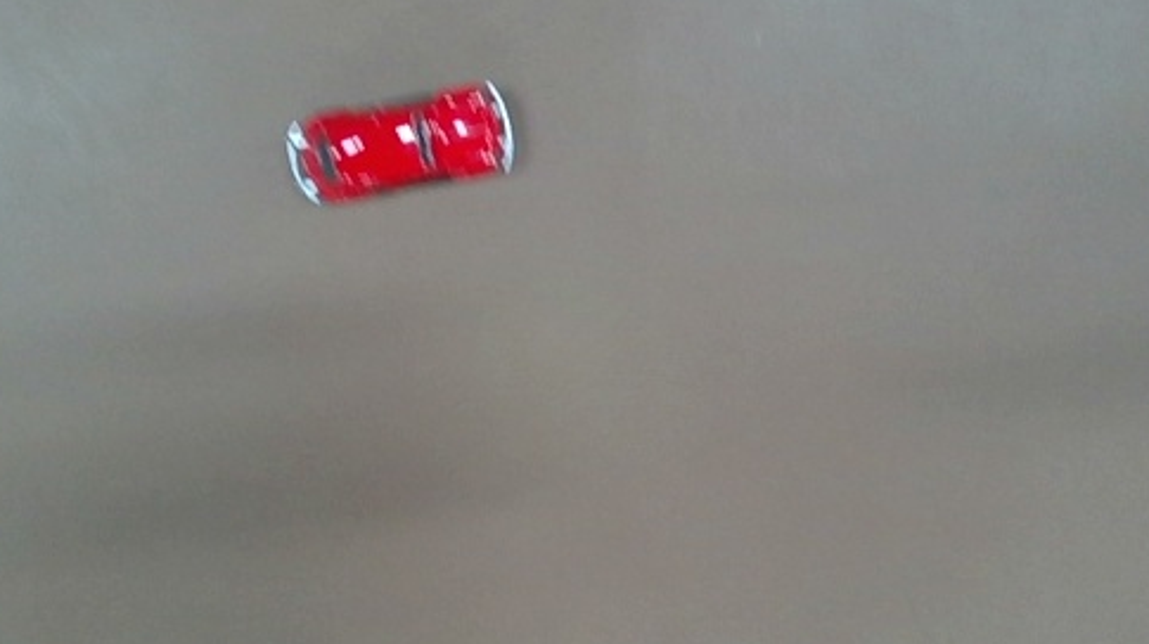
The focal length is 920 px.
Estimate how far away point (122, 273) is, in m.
0.51
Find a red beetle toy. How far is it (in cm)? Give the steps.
Location: (403, 147)
Edges: (293, 167), (509, 124)
Span in the image = sqrt((509 - 293)^2 + (167 - 124)^2) = 220 px
True span: about 11.9 cm
Distance from the camera = focal length * true span / span in the image = 920 * 11.9 / 220 = 49.8 cm
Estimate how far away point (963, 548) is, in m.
0.55
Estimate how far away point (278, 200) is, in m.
0.50
